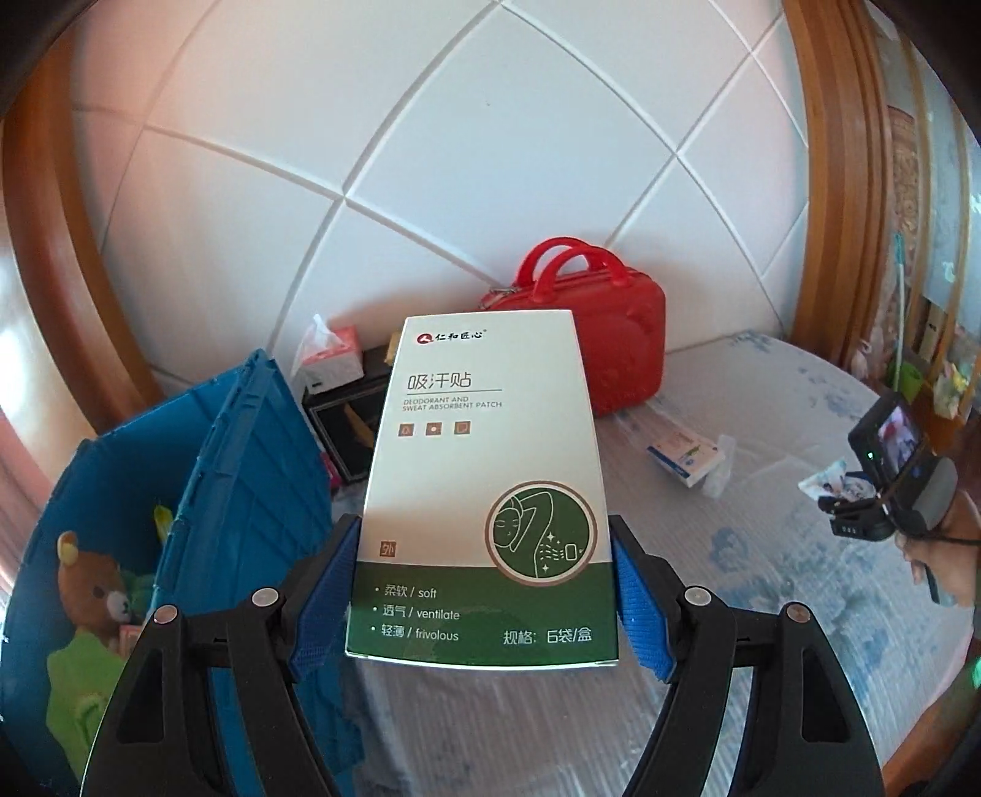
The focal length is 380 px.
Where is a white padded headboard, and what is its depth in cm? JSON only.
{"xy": [430, 152], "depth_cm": 45.8}
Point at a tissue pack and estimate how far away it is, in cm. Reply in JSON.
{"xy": [329, 357], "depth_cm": 49.1}
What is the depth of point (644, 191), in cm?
55.7
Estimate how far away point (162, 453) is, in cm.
39.8
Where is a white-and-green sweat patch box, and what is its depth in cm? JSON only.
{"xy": [484, 479], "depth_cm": 11.7}
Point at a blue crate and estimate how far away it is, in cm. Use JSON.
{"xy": [246, 465], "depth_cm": 26.8}
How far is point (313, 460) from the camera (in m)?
0.436
